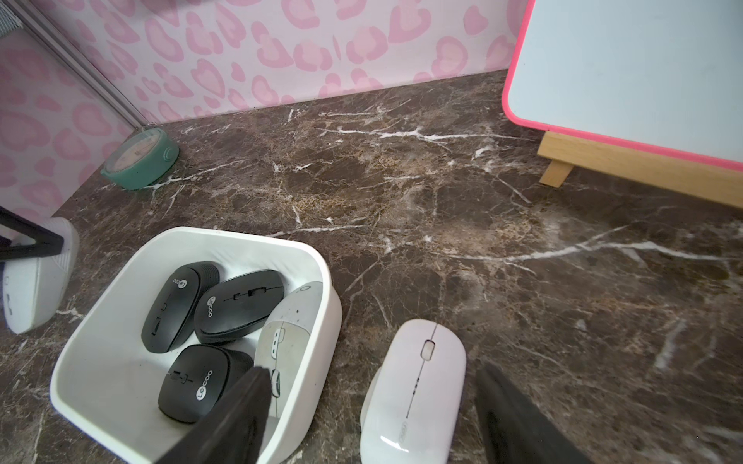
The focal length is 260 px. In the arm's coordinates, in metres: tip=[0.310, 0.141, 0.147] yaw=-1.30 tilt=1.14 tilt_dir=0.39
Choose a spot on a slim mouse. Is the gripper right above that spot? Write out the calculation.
Slim mouse: at (414, 385)
Where the gripper would land: (410, 413)
Gap right in the image: about 0.005 m
Gap up in the image: about 0.015 m
Image right, in the arm's axes = (cos(yaw), sin(yaw)) = (cos(-1.30), sin(-1.30)) = (0.267, -0.964)
Image up, in the arm's axes = (-sin(yaw), cos(yaw)) = (0.964, 0.267)
Move = gap right * image right + gap up * image up = 0.005 * (0.267, -0.964) + 0.015 * (0.964, 0.267) = (0.016, -0.001) m
New position = tip + move = (0.310, 0.141) + (0.016, -0.001) = (0.326, 0.140) m
Distance to move = sqrt(0.016^2 + (-0.001)^2) = 0.016 m
Lined up (within 0.02 m)? 0.016 < 0.02, so yes
